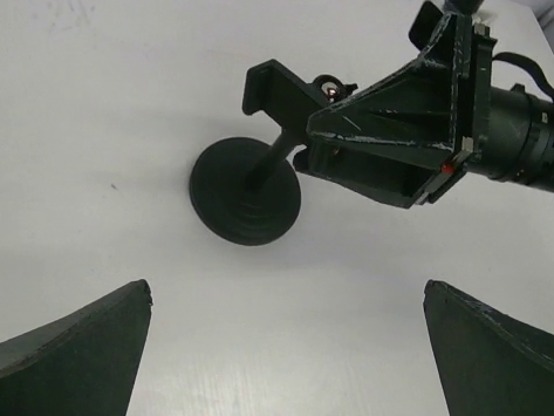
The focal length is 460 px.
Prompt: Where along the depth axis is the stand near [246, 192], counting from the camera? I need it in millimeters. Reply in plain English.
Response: I'd say 437 mm.

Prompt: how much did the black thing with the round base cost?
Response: Can't tell its price from the photo.

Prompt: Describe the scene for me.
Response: A black object with a round base stands on a plain whitish surface. A black robot gripper or arm reaches in from the upper right, close to the top of it. Two dark fingers poke in at the lower left and lower right corners.

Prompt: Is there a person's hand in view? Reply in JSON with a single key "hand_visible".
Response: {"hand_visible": false}

